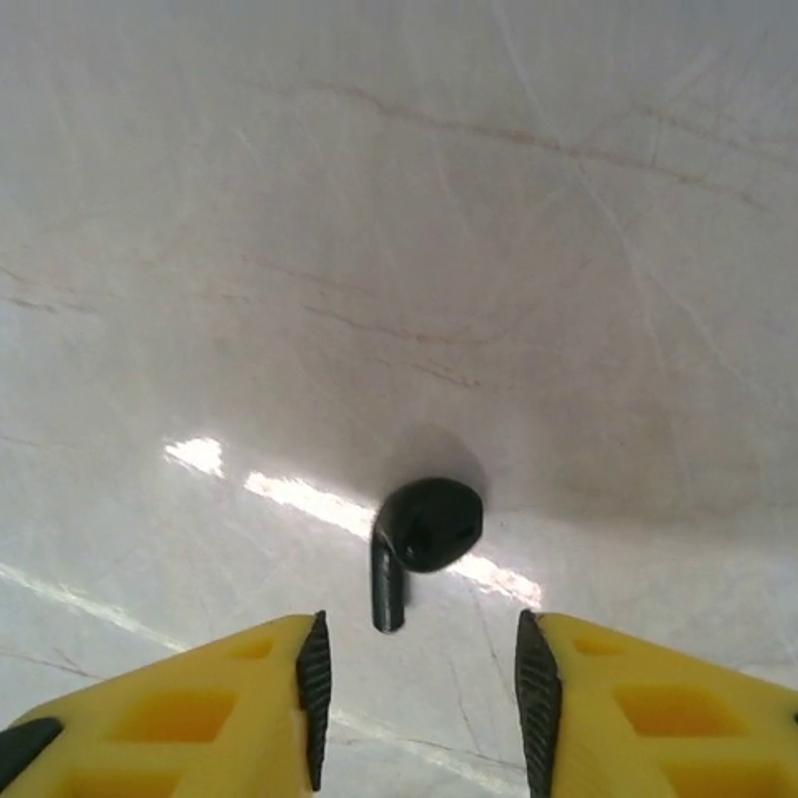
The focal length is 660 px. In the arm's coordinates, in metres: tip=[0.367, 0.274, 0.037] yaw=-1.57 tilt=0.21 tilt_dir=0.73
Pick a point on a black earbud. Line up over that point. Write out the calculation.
Black earbud: pixel (428, 524)
Going straight down, the gripper lands at: (434, 581)
Error right in the image ≈ -0.001 m
Error up in the image ≈ 0.012 m
Image right, in the arm's axes = (cos(yaw), sin(yaw)) = (cos(-1.57), sin(-1.57)) = (0.001, -1.000)
Image up, in the arm's axes = (-sin(yaw), cos(yaw)) = (1.000, 0.001)
Move = error right × image right + error up × image up = -0.001 × (0.001, -1.000) + 0.012 × (1.000, 0.001) = (0.012, 0.001) m
Goal = tip + move = (0.367, 0.274) + (0.012, 0.001) = (0.379, 0.275) m
Length of the move = √(0.012² + 0.001²) = 0.012 m
Lined up to begin with (within 0.02 m)? 0.012 < 0.02, so yes
